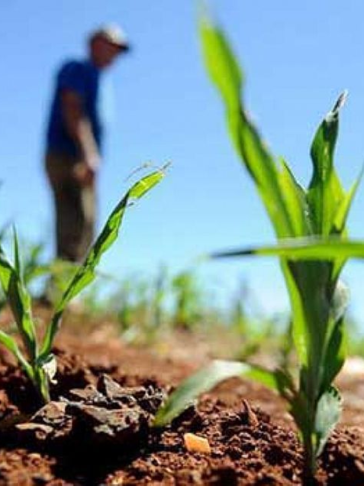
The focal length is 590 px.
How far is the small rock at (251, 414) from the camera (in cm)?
117.1
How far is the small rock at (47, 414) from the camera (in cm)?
103.1
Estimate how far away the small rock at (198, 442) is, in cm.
103.1
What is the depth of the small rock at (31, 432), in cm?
97.6
